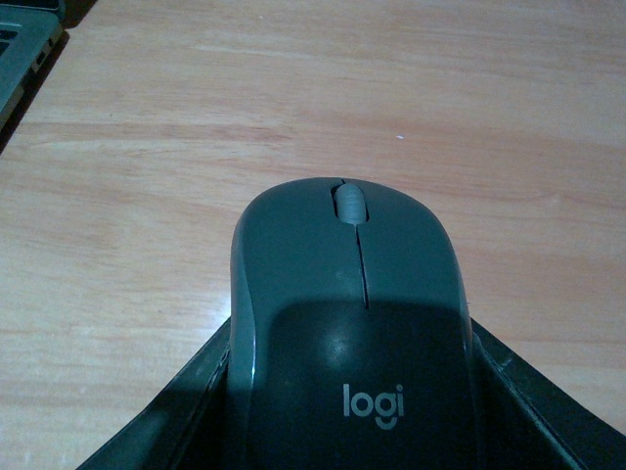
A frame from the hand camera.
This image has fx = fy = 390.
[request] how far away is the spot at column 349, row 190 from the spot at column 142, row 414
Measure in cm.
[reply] 6.6 centimetres
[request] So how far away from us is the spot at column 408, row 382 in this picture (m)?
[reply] 0.072 metres
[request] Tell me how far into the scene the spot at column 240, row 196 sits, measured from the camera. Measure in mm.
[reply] 161 millimetres
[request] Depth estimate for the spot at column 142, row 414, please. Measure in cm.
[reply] 6.4 centimetres
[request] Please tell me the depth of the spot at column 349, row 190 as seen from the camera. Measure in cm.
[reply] 10.0 centimetres
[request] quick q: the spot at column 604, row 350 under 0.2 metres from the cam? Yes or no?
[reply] Yes
